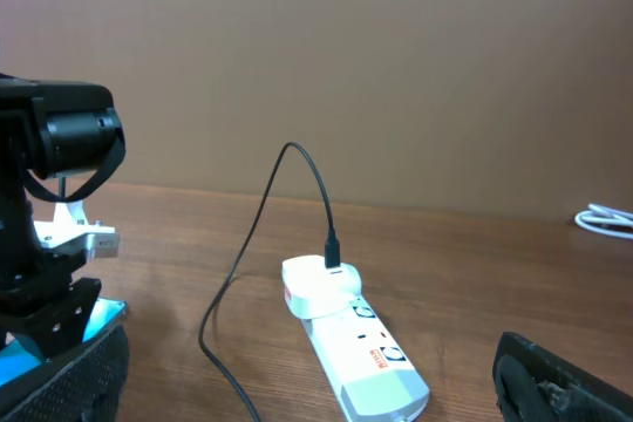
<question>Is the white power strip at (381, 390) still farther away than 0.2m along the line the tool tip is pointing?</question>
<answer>No</answer>
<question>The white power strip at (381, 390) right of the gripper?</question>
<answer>Yes</answer>
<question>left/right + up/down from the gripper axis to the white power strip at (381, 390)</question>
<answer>Right: 0.050m, then down: 0.165m</answer>
